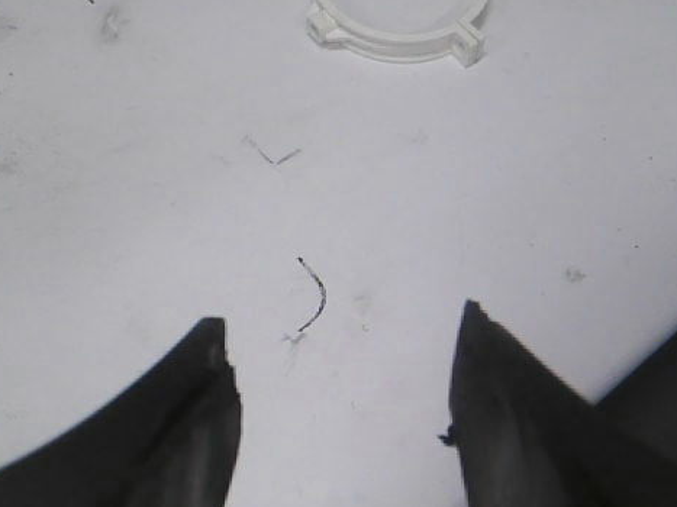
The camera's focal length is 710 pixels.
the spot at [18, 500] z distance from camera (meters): 0.069
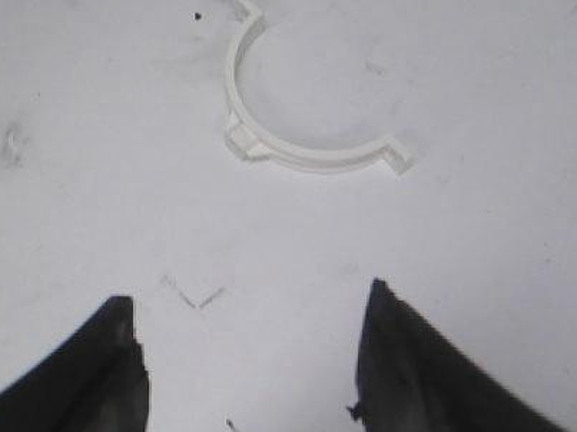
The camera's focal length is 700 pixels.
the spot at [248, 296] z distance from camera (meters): 0.389
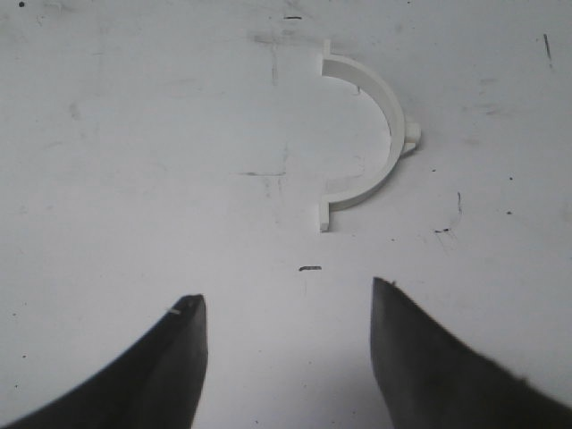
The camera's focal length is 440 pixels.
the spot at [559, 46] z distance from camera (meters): 0.365
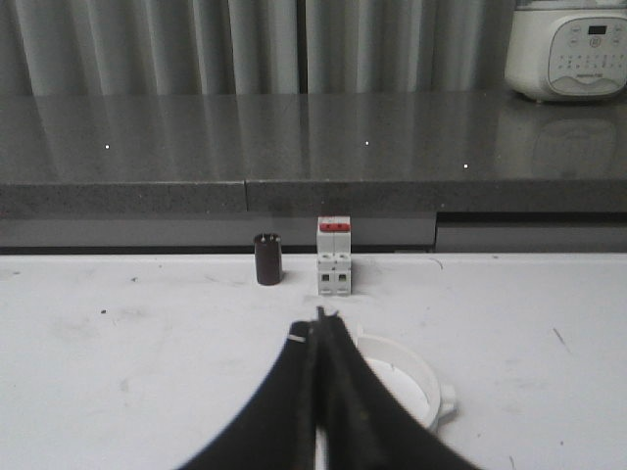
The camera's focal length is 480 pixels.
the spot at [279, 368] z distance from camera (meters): 0.089
